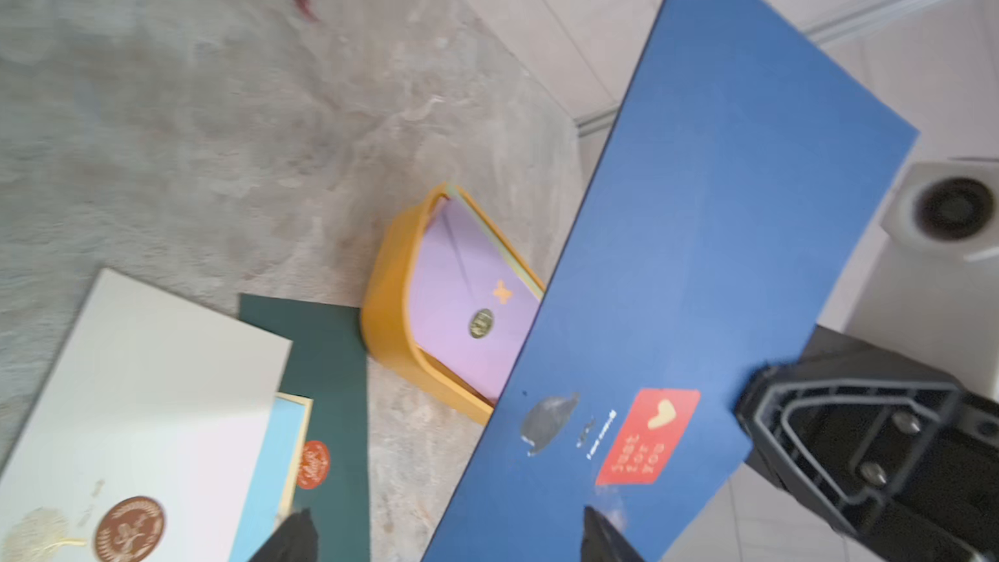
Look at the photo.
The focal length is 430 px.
Left or right: which way must the jaws travel to line up with the dark green envelope at (326, 366)? -> Measured against the claw, the dark green envelope at (326, 366) lies left.
Left or right: which way must the jaws travel to line up with the lilac envelope at (469, 296)? -> Measured against the claw, the lilac envelope at (469, 296) lies right.
Is the dark green envelope at (326, 366) still farther away than 0.08 m along the line the tool tip is pointing? Answer yes or no. -> yes
